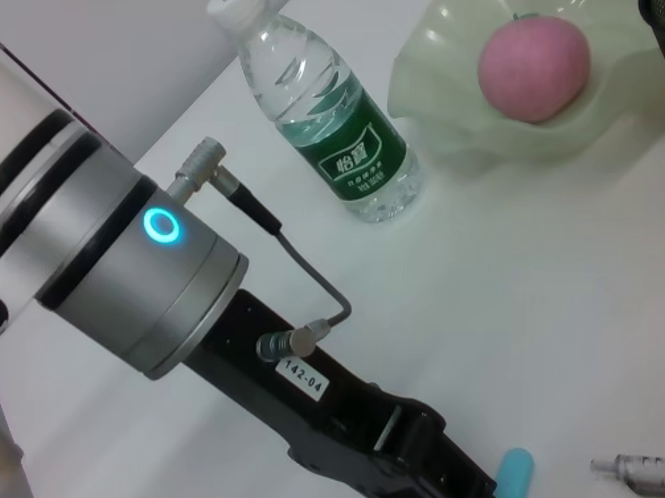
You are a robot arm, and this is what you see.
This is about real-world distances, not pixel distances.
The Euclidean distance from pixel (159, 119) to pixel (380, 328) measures 55.9 cm.
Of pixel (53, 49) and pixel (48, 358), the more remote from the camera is pixel (53, 49).
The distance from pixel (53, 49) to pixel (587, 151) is 61.8 cm.
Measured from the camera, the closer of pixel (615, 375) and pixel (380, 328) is pixel (615, 375).
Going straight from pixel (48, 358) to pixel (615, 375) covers 52.1 cm.
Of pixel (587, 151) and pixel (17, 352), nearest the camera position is pixel (587, 151).
